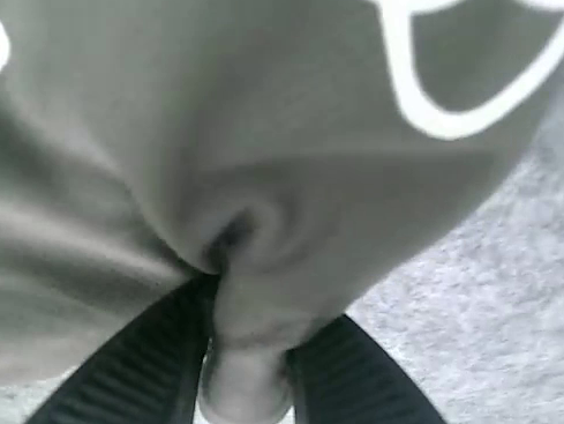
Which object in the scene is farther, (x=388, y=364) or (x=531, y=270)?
(x=531, y=270)

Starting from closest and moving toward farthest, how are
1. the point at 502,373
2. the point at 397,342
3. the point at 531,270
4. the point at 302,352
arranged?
the point at 302,352
the point at 531,270
the point at 397,342
the point at 502,373

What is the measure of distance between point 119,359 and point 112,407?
1.2 centimetres

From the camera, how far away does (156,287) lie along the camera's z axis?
126mm

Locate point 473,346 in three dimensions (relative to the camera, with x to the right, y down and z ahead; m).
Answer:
(0.057, 0.040, 0.156)

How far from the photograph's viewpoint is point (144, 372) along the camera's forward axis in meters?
0.094

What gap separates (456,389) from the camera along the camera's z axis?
17.8cm

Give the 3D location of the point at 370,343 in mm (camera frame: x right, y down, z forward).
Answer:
(18, 26, 105)

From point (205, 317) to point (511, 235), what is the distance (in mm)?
71

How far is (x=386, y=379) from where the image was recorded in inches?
3.73

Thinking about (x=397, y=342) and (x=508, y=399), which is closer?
(x=397, y=342)

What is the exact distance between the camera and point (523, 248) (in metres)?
0.122

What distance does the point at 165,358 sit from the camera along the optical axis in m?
0.099

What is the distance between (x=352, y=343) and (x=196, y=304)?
0.036 metres

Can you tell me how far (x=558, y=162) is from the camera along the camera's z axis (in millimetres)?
102

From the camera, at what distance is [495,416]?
200 mm

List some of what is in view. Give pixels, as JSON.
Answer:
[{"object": "shirt", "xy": [168, 121]}]
